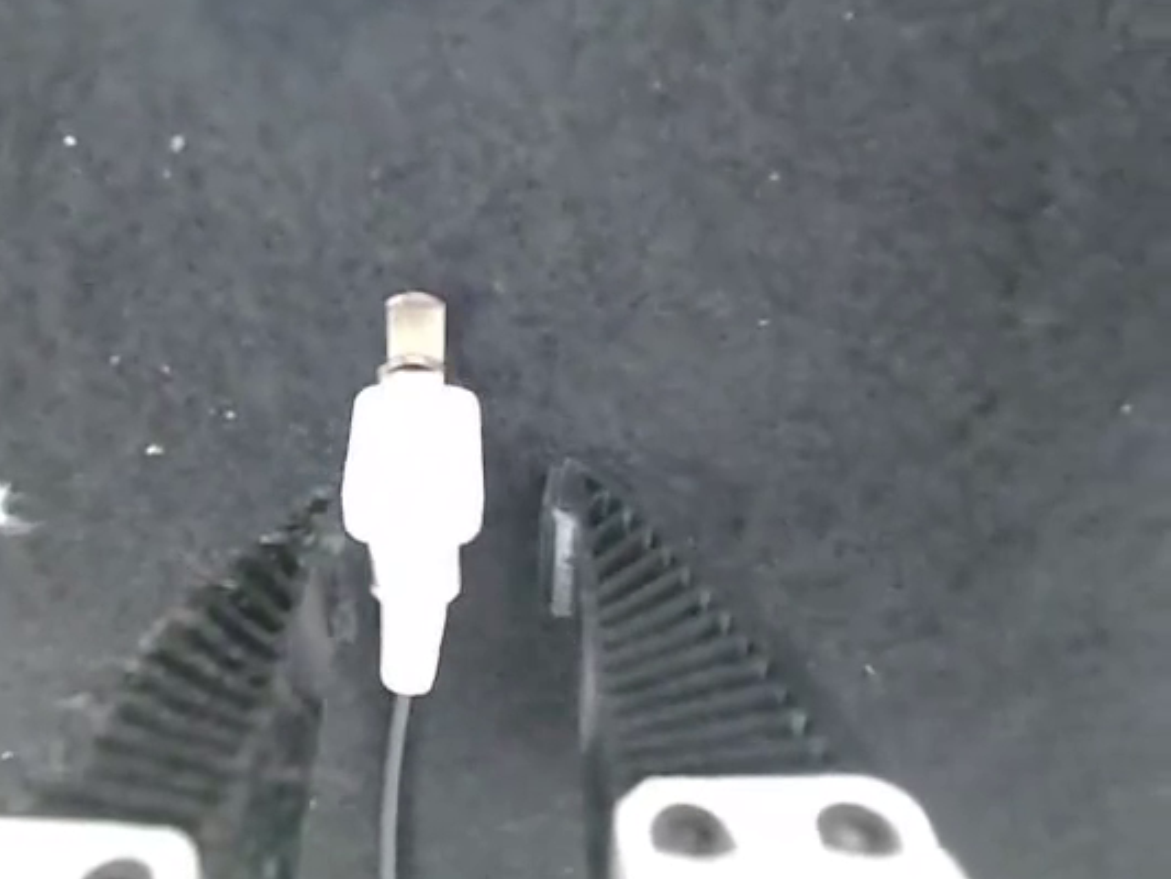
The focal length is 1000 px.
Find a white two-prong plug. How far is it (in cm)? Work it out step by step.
Location: (414, 469)
Endpoints: (413, 293), (413, 695)
Size in the image = 695 - 293 = 402 px
Physical size ~ 4.8 cm
Distance = focal length * physical size / size in the image = 1000 * 4.8 / 402 = 11.9 cm
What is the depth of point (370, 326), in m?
0.115
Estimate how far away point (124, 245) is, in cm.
11.0
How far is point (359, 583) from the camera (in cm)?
12.0
